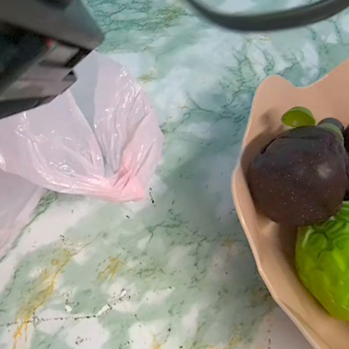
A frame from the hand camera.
Give me the depth of the point at (252, 320). (in m) Use a full sentence.
The range from the camera to the point at (252, 320) is 0.329 m.

Between the point at (63, 29) and the point at (99, 153), what's the distance (m)? Use a full sentence.
A string stretched from the point at (63, 29) to the point at (99, 153) would measure 0.172 m.

camera to the point at (99, 153) distance pls
(in m) Use a full sentence.
The point at (99, 153) has a depth from the camera of 0.279 m.

how far away is the point at (84, 344) from the camera in this shot
(in m) Use a full sentence.
The depth of the point at (84, 344) is 0.282 m.

